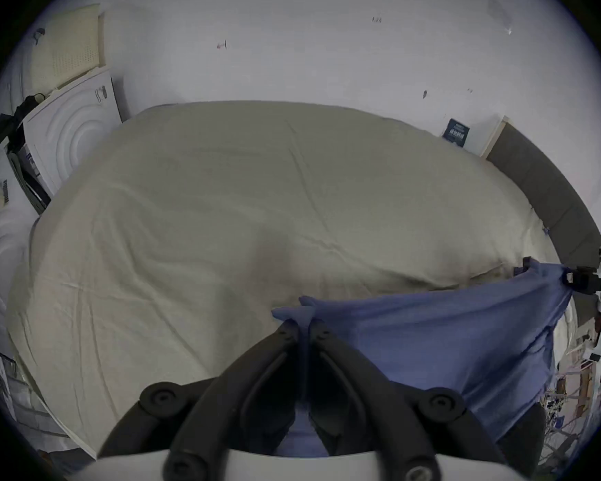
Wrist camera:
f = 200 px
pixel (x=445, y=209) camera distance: 0.351 m.
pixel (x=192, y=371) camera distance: 0.154 m.
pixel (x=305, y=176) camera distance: 0.346 m.
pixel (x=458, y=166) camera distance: 0.542 m.
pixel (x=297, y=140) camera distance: 0.443 m.
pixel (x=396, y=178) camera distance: 0.389 m.
